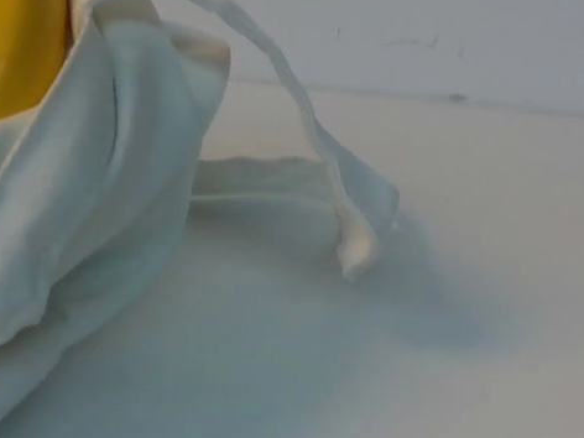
> The surface at [285, 250] is how far from the surface at [523, 392]?
A: 17 inches B: 4 inches C: 2 inches D: 9 inches
B
> Please give distance of the surface at [370, 342] from the surface at [583, 358].
A: 5 inches B: 3 inches
B
> Measure the straight-line distance from the surface at [410, 411] to the surface at [225, 187].
A: 11 inches B: 6 inches C: 3 inches D: 22 inches
B
